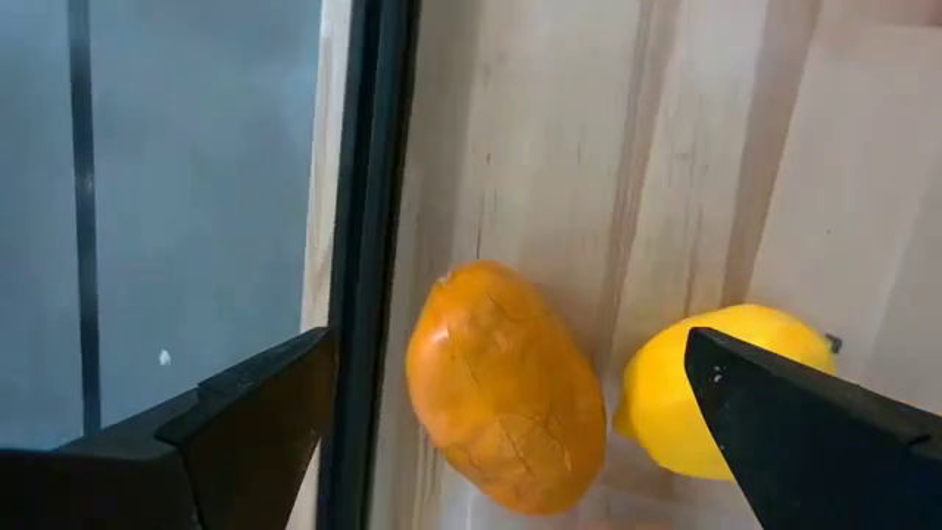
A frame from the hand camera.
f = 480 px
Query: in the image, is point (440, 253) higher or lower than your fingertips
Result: In the image, point (440, 253) appears higher than the fingertips.
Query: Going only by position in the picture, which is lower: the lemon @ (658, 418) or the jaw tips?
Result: In the picture, the lemon @ (658, 418) appears lower than the jaw tips.
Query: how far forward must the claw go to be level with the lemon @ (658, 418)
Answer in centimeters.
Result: Roughly 2.4 cm.
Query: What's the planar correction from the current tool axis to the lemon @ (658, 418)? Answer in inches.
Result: It's 1.8 in right and 1.4 in down.
